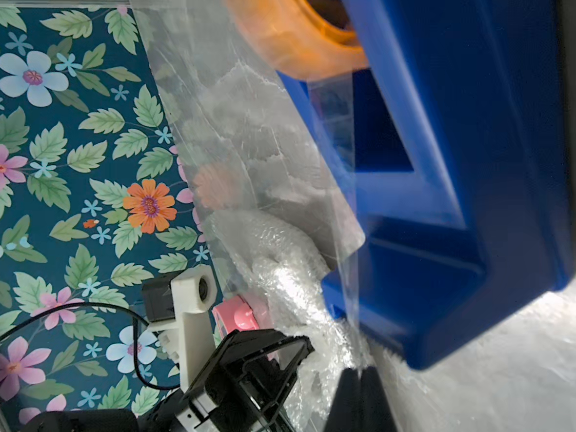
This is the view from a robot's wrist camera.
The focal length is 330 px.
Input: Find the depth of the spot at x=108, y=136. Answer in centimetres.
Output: ~70.3 centimeters.
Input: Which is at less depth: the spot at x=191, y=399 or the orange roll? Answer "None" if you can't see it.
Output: The orange roll.
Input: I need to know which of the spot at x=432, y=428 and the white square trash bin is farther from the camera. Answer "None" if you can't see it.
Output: None
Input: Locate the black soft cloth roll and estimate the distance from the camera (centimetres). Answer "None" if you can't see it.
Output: None
